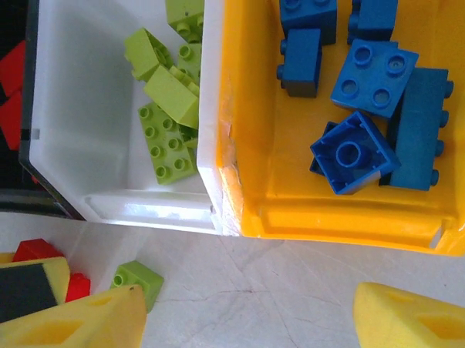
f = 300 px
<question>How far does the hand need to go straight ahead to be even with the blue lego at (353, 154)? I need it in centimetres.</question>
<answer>8.8 centimeters.</answer>
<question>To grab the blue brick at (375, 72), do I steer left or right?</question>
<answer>Right.</answer>
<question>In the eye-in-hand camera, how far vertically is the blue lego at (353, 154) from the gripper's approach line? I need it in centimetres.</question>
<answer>Up: 1.5 centimeters.</answer>
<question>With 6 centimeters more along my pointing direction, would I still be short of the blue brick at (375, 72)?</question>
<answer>Yes.</answer>
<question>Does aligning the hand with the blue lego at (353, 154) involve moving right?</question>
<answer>Yes.</answer>
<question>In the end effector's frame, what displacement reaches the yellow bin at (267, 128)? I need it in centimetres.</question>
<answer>Right: 1.4 centimeters / up: 2.0 centimeters / forward: 12.2 centimeters.</answer>
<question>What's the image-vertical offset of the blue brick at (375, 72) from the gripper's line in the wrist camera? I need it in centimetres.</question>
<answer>Up: 5.7 centimeters.</answer>
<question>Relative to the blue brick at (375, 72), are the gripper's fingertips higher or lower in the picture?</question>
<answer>Lower.</answer>
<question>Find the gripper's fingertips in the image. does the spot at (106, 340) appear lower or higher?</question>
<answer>Lower.</answer>
